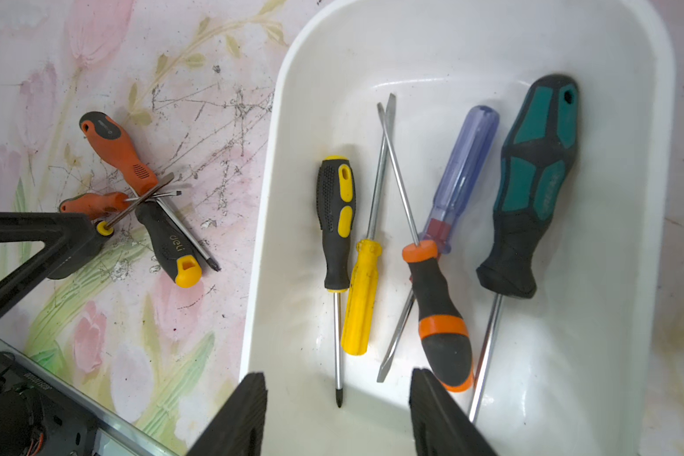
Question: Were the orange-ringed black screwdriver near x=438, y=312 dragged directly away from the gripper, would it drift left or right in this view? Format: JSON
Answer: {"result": "right"}

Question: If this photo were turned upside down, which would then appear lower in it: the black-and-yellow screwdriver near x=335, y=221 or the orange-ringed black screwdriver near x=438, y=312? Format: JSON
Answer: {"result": "the black-and-yellow screwdriver"}

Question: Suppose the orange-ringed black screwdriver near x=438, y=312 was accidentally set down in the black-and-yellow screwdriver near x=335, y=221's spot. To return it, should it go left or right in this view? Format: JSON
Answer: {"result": "right"}

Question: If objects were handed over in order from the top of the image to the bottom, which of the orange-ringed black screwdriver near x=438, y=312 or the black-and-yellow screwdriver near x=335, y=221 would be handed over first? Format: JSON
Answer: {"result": "the black-and-yellow screwdriver"}

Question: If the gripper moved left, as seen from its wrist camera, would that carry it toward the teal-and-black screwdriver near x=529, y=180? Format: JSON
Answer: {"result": "no"}

